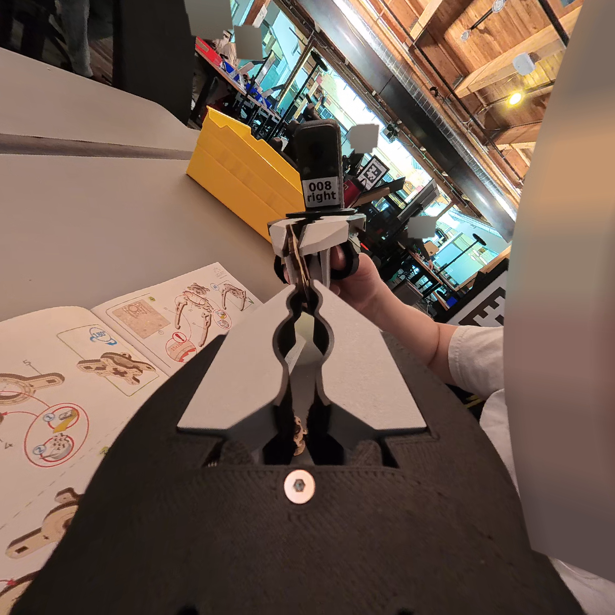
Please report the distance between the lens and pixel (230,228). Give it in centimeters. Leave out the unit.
39.3
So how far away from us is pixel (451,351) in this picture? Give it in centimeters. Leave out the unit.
38.7
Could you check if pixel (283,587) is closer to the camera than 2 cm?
no
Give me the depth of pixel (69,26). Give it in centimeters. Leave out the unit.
180.1
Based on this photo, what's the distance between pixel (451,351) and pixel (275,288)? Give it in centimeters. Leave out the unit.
27.8
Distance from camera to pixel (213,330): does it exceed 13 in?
no
